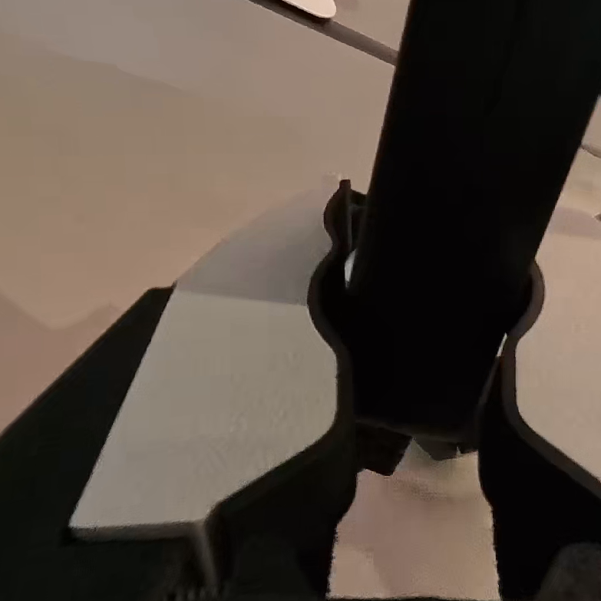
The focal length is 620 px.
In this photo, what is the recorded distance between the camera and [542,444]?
0.069 metres

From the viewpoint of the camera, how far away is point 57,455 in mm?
78

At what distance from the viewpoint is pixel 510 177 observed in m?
0.072

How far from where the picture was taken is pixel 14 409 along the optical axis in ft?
0.542

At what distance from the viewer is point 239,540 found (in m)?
0.070

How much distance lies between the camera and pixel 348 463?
8.1 centimetres

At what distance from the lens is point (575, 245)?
0.096 meters

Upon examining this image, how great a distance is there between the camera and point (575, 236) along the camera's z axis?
3.86 inches
